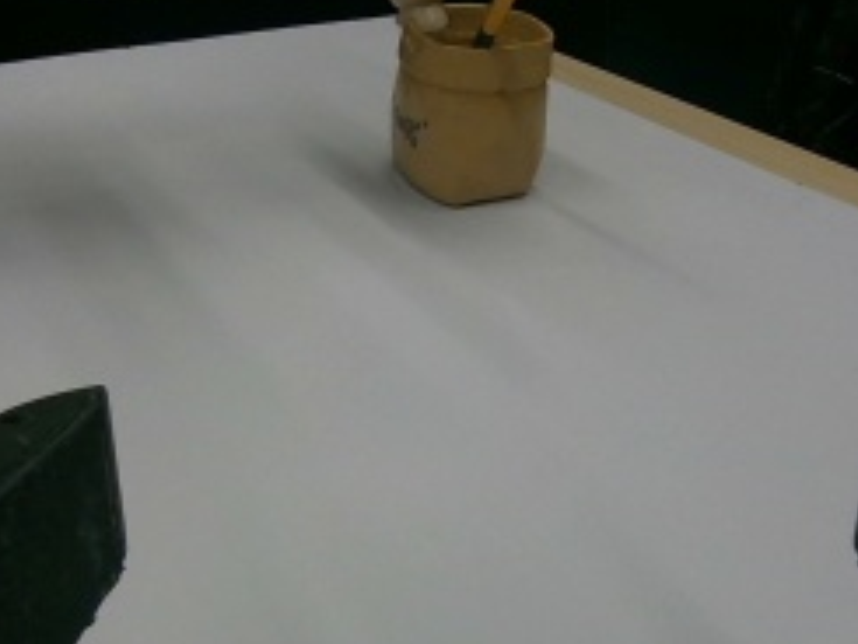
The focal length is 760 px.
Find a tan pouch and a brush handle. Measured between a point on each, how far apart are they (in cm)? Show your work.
Tan pouch: at (467, 92), depth: about 33.9 cm
Brush handle: at (499, 8), depth: about 34.9 cm
Offset in the image plane: about 4.5 cm
Depth offset = 34.9 - 33.9 = 1.0 cm
Total distance = sqrt(offset in the image plane^2 + depth offset^2) = sqrt(4.5^2 + 1.0^2) = 4.6 cm
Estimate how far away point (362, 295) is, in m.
0.309
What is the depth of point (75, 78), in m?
0.509
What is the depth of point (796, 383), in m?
0.271
